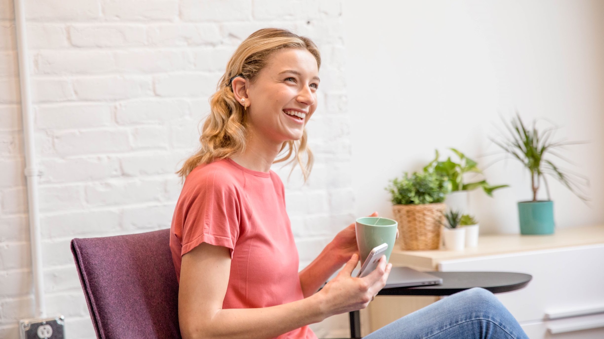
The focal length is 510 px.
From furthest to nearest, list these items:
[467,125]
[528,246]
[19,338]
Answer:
[467,125] > [528,246] > [19,338]

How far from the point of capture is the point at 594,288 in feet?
5.92

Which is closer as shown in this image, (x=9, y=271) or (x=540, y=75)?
(x=9, y=271)

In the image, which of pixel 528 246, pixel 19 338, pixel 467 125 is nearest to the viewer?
pixel 19 338

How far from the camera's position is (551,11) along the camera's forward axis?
233 centimetres

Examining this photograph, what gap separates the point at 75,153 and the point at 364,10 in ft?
4.01

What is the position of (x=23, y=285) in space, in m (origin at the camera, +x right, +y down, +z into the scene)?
(-0.82, 0.34, 1.51)

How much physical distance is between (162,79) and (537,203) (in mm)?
1522

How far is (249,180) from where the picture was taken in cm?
110

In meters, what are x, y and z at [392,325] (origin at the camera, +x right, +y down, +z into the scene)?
(0.19, 0.33, 1.10)

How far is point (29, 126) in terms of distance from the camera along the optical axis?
151cm

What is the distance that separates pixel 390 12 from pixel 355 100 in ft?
1.30

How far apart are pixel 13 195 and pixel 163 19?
70 cm

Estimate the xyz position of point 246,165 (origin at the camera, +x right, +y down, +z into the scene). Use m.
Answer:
(-0.12, -0.01, 1.13)

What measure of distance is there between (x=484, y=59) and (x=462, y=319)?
1504mm

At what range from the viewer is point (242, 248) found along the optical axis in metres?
1.02

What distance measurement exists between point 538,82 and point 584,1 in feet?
1.48

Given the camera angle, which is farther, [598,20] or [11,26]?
[598,20]

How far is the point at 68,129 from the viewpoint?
1556 millimetres

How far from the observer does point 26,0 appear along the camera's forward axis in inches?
60.0

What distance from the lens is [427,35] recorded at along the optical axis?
2172 mm

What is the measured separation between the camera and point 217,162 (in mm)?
1058

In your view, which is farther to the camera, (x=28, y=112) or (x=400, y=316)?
(x=400, y=316)
